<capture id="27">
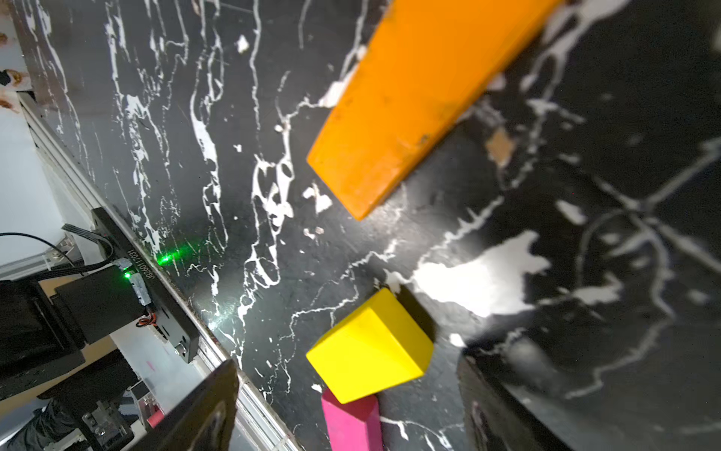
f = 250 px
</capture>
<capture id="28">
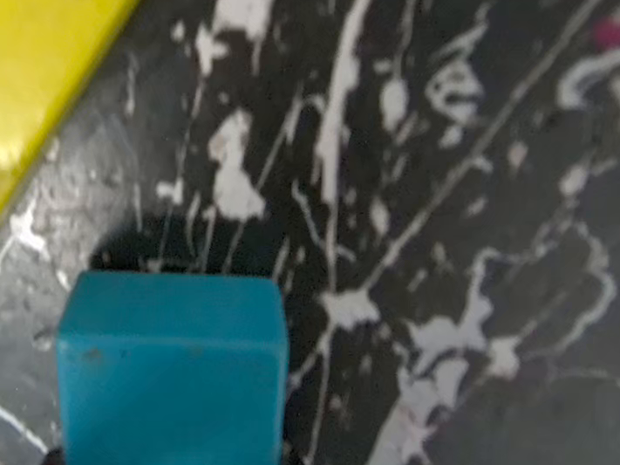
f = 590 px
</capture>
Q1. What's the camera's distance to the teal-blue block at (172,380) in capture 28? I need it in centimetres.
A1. 7.3

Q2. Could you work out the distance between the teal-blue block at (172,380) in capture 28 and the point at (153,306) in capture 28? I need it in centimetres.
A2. 0.9

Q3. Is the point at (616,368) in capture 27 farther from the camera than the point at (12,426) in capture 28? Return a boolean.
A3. false

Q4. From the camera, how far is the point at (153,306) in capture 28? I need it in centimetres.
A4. 7.5

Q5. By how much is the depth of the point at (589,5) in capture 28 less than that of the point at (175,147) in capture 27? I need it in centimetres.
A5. 9.0

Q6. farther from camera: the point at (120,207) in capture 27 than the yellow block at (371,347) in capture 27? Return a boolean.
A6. true

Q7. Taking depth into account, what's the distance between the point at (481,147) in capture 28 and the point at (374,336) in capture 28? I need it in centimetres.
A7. 3.0

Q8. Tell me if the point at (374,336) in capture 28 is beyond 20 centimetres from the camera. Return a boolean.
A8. false

